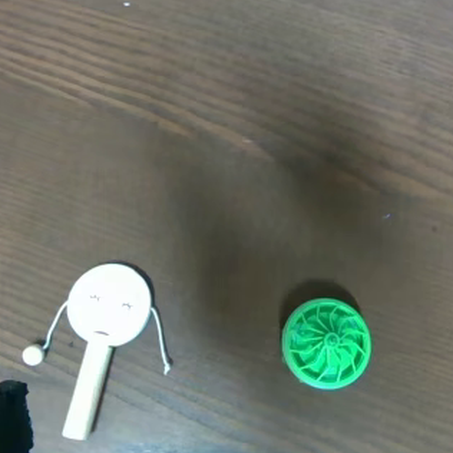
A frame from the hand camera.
### Which side of the white rattle is the midpoint between the white rattle and the green ribbed disc, right or left?
Right

### Does a push to the right in the image carry the green ribbed disc toward or away from the white rattle?
Away from

